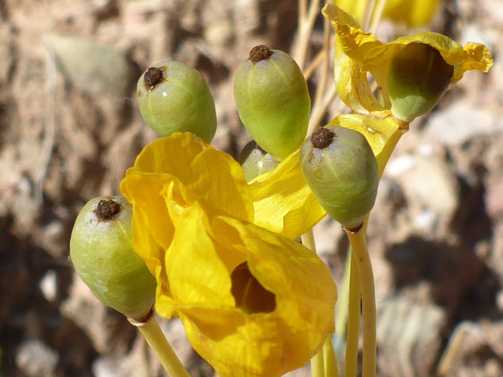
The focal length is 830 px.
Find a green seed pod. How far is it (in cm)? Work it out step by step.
Pixel: (111, 257)
Edge pixels: (90, 200), (135, 318)
Size in pixels = √((135 − 90)² + (318 − 200)²) = 126 px
True size ≈ 1.4 cm
Depth = focal length × true size ÷ size in pixels = 830 × 1.4 ÷ 126 = 9.2 cm
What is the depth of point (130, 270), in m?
0.092
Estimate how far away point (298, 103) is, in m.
0.100
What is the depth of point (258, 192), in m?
0.100
